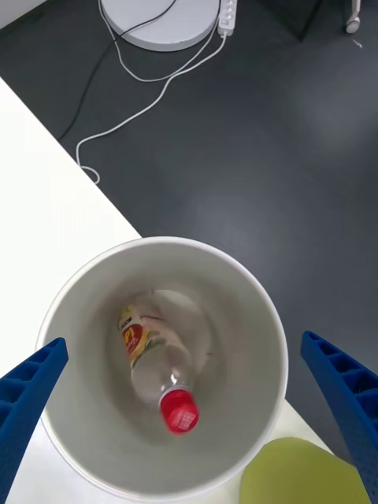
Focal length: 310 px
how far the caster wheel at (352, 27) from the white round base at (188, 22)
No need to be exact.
821mm

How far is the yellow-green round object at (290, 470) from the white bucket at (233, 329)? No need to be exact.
186mm

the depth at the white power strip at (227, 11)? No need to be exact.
1448mm

